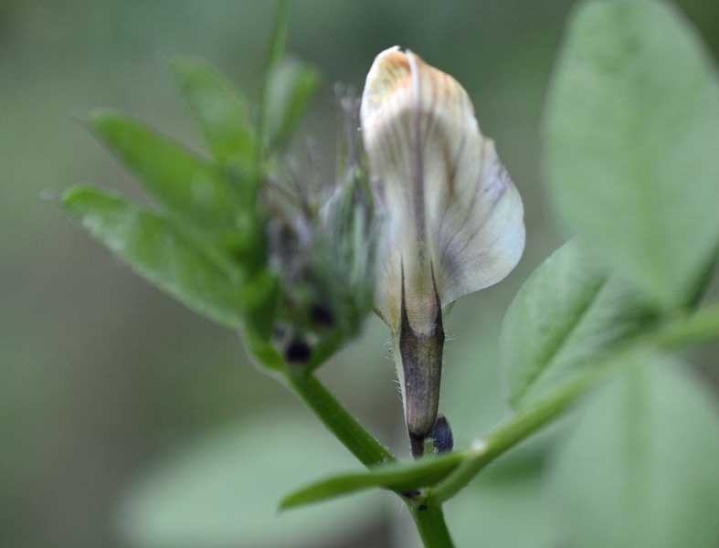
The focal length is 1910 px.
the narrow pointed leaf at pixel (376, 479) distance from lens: 0.095 m.
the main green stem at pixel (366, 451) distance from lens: 0.102 m.
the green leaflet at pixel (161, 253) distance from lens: 0.097 m.
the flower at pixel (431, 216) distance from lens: 0.107 m.
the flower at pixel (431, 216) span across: 0.008 m.
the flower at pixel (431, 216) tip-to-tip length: 0.022 m.
